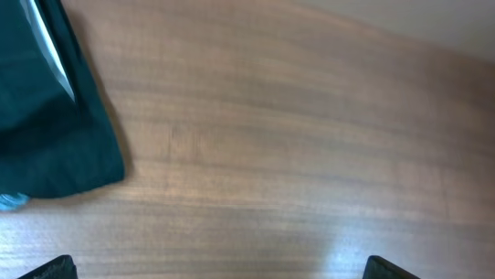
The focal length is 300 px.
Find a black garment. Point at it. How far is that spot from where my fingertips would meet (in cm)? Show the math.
Where the fingertips would meet: at (219, 270), depth ≈ 9.5 cm
Black garment: at (22, 141), depth ≈ 27.4 cm
Forward = object depth - fingertip depth = 27.4 - 9.5 = 17.9 cm
Right of the fingertips ≈ -18.6 cm
Down from the fingertips ≈ -5.6 cm
Straight-line distance = √(forward² + right² + down²) = √(17.9² + (-18.6)² + (-5.6)²) = 26.4 cm
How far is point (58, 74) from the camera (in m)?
0.266
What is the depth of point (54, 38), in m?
0.313
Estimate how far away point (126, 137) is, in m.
0.365
